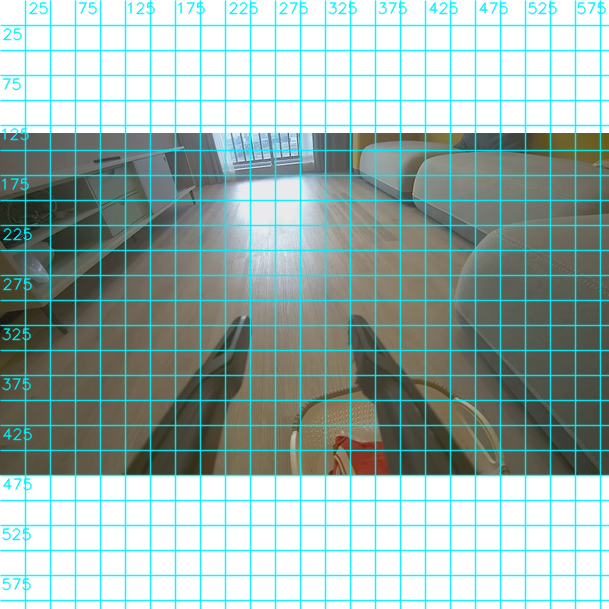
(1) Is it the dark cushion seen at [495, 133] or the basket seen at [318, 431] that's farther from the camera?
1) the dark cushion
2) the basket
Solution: 1
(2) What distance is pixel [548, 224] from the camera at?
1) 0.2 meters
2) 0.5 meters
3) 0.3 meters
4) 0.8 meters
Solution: 2
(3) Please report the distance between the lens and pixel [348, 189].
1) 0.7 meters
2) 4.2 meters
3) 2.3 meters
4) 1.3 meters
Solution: 3
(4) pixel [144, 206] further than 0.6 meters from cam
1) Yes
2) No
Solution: 1
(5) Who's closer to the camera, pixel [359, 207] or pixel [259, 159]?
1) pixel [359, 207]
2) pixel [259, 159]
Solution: 1
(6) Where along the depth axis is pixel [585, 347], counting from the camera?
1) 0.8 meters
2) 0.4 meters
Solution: 2
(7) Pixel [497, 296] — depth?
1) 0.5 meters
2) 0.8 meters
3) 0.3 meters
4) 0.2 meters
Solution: 1
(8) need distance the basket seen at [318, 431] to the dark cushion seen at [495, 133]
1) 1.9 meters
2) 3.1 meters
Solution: 1
